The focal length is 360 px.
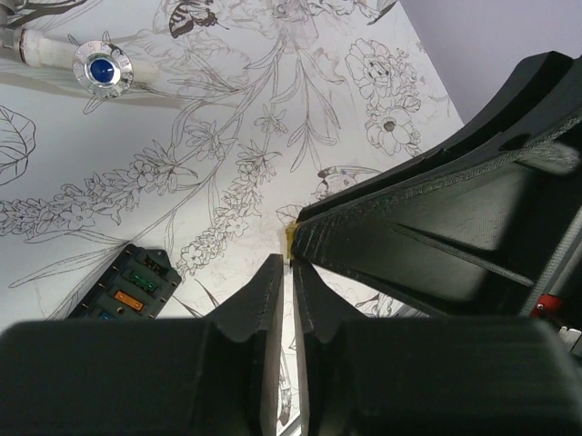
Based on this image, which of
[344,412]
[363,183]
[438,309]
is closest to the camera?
[344,412]

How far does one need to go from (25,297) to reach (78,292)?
32 millimetres

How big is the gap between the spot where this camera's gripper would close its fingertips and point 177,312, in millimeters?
181

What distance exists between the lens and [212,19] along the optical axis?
0.378 metres

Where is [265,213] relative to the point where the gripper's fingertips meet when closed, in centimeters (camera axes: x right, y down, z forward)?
(-1.9, -2.4, 20.9)

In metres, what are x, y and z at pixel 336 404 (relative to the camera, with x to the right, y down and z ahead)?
(0.005, 0.020, 0.039)

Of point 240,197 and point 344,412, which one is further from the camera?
point 240,197

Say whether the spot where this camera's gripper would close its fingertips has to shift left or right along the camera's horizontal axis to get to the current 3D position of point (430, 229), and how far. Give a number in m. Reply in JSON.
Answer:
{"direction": "right", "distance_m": 0.055}

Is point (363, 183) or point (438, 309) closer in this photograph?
point (438, 309)

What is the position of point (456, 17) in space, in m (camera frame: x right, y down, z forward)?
(0.256, -0.313, 0.546)

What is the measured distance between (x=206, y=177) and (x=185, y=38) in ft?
0.482

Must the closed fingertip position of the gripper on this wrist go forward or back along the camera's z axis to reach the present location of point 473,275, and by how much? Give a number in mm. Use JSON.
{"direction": "back", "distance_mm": 22}

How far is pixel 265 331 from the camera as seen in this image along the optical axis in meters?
0.069

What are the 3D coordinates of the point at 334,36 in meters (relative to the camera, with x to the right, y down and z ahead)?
(0.056, -0.241, 0.466)

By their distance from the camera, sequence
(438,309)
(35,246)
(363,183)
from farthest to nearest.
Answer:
1. (35,246)
2. (363,183)
3. (438,309)

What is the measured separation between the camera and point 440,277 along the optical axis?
0.422 ft

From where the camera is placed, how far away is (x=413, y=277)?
0.129 meters

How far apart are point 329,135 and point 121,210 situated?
0.805 ft

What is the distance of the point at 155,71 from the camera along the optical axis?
1.026 feet

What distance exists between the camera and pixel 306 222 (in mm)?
131

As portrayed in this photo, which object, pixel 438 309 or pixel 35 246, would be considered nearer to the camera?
pixel 438 309

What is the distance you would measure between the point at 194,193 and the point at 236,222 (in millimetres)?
48

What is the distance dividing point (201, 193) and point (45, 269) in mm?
135

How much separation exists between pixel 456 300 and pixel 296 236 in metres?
0.063

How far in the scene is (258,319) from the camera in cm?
8.0

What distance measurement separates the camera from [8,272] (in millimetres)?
247

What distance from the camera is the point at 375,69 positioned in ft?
1.616
